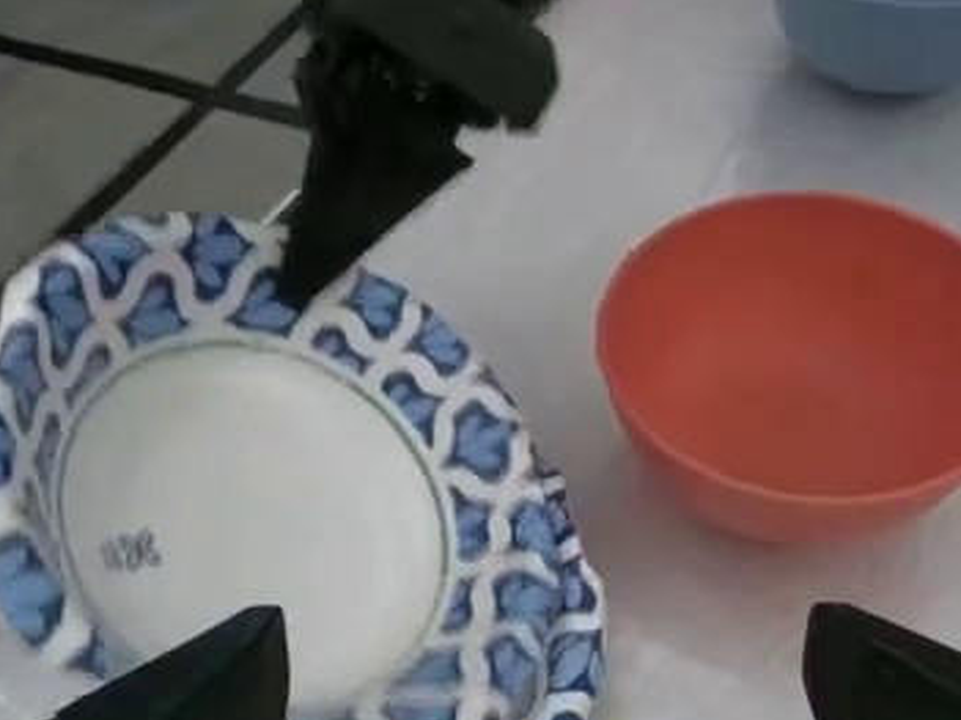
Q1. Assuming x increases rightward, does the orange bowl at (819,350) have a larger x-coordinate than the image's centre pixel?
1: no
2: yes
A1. 2

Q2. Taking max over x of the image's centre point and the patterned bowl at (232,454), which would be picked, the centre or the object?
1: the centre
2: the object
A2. 1

